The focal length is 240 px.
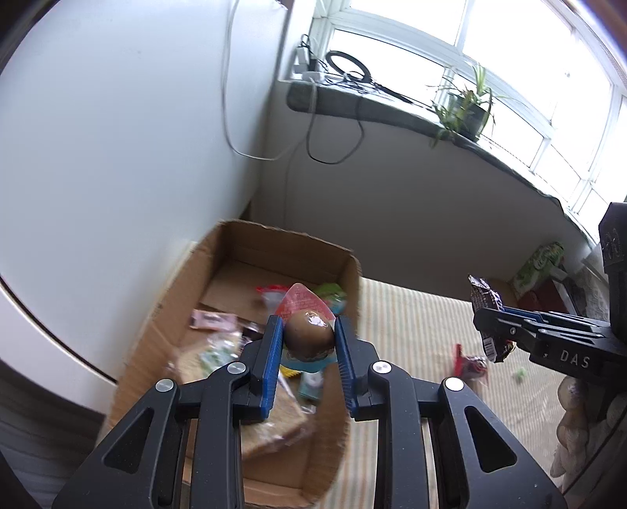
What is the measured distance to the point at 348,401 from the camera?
0.07 m

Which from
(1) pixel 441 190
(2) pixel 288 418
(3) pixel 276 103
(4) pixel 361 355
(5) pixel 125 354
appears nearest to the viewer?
(4) pixel 361 355

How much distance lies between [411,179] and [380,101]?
0.23 m

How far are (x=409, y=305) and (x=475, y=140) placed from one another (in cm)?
55.7

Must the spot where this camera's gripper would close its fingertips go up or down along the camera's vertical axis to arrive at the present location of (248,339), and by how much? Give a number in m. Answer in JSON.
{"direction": "down", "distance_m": 0.032}

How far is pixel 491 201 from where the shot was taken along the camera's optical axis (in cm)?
57.4

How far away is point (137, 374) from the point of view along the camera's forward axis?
0.14m

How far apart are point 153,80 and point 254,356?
238mm

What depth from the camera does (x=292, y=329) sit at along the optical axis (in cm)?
11.1

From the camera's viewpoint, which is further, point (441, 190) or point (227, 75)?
point (441, 190)

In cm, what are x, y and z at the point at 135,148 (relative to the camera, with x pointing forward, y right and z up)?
(15.8, -15.6, 10.1)

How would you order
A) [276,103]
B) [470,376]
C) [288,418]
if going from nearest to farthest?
1. [288,418]
2. [470,376]
3. [276,103]

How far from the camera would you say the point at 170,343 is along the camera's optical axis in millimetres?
197

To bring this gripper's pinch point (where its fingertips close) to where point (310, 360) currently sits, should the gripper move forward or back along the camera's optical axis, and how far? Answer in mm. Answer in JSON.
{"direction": "back", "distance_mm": 21}

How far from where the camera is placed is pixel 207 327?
232 mm

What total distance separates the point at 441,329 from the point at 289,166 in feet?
1.76

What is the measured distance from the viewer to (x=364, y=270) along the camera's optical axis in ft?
2.79

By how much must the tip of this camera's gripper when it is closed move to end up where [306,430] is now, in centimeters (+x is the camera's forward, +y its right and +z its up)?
(3.6, -0.1, -10.9)

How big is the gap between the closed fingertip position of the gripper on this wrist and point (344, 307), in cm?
12.8

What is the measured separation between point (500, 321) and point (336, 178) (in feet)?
1.87

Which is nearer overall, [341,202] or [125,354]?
[125,354]

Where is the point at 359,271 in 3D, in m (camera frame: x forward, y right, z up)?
(0.251, 0.054, -0.012)

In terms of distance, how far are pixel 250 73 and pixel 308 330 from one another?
1.451 ft

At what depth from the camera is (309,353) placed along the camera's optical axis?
10.6 centimetres

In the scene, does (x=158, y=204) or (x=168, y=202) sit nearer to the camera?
(x=158, y=204)

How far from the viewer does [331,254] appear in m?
0.28

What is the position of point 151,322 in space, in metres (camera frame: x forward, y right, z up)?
(0.168, -0.132, -0.053)
